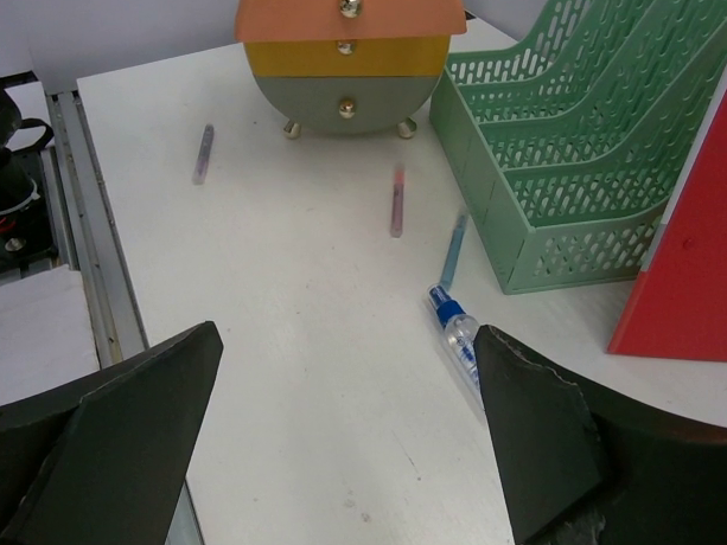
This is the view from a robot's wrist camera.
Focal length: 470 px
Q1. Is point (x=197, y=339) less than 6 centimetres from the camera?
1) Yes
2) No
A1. 2

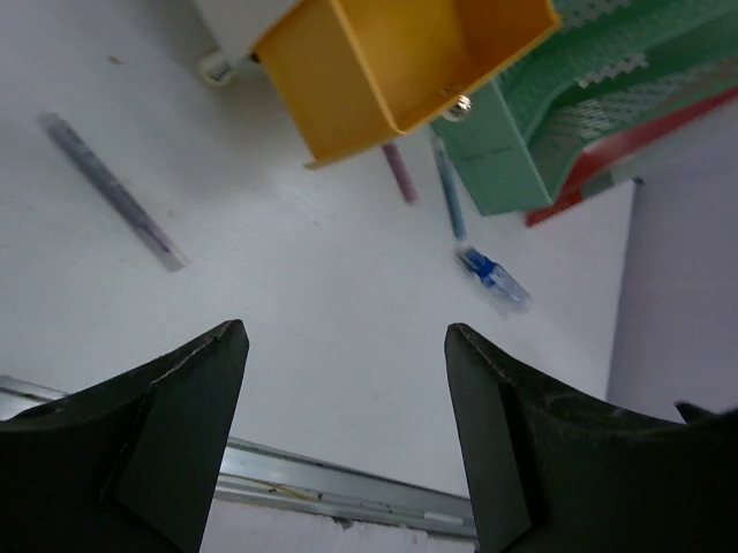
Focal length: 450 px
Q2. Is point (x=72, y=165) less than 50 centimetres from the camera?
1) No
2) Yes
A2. 2

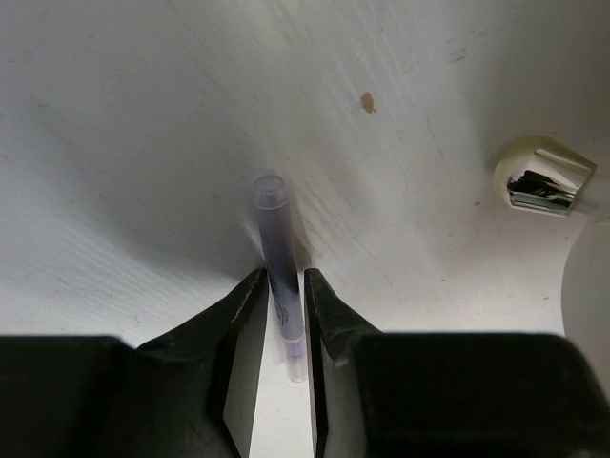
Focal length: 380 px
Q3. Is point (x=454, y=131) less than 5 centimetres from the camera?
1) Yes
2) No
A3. 2

